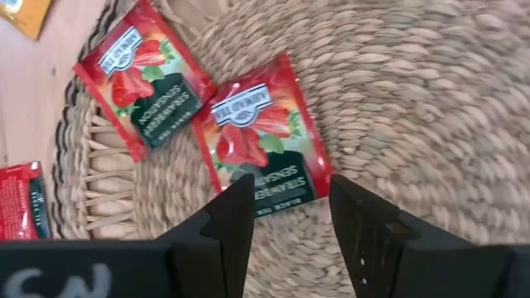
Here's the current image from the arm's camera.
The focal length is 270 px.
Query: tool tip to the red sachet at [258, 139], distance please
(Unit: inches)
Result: 1.7 inches
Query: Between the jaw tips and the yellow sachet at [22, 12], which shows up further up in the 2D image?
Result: The yellow sachet at [22, 12]
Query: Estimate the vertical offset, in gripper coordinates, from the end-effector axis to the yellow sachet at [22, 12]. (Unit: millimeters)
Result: Up: 79 millimeters
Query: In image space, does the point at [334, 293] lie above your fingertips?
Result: No
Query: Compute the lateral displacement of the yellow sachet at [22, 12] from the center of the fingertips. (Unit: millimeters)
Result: Left: 183 millimeters
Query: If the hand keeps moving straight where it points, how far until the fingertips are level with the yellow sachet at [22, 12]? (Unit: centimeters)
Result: 11.6 centimeters
